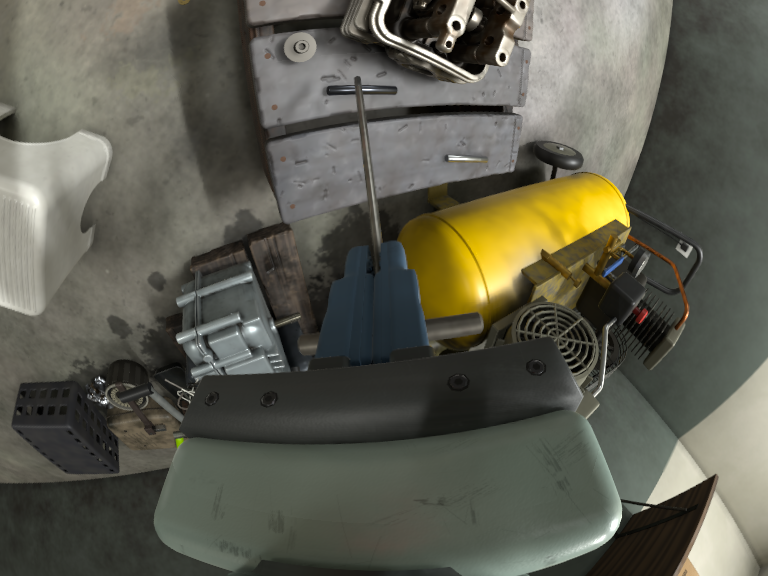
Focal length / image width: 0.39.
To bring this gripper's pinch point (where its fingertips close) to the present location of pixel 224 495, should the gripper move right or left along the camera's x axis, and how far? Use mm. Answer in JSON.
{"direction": "left", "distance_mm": 29}

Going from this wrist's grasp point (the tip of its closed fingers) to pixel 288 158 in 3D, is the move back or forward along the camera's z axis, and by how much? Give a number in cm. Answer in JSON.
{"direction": "forward", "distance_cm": 10.5}

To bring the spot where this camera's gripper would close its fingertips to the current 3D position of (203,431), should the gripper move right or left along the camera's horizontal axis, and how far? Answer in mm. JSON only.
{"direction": "left", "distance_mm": 41}

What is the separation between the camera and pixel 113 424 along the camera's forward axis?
1.557 feet

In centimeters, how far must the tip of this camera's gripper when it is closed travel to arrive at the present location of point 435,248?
27.5

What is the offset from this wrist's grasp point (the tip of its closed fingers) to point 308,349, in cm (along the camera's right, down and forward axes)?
(-3.7, 4.2, -0.4)

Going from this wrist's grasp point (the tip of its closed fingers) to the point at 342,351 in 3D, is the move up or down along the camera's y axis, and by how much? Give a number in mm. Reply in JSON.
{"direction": "down", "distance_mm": 29}

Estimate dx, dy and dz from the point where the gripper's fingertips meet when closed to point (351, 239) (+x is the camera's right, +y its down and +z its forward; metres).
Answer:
(-0.063, -0.087, 0.440)

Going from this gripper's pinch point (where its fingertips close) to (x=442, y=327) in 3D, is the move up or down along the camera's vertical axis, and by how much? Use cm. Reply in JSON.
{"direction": "down", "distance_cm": 3.0}

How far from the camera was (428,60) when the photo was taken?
0.646 feet

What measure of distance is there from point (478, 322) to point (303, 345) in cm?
8.9

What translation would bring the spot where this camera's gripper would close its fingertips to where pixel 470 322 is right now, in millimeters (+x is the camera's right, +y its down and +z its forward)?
(45, 27, -11)

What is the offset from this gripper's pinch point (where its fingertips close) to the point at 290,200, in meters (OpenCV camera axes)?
(-0.093, -0.079, 0.134)

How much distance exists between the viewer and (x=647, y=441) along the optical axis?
0.99 m

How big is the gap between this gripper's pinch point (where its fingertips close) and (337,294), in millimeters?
45

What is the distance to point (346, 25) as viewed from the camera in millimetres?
180

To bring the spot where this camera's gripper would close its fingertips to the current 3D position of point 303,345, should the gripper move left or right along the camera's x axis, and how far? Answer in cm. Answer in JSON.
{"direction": "left", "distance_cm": 3.9}

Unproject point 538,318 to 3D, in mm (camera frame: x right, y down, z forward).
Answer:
(199, 39, 350)
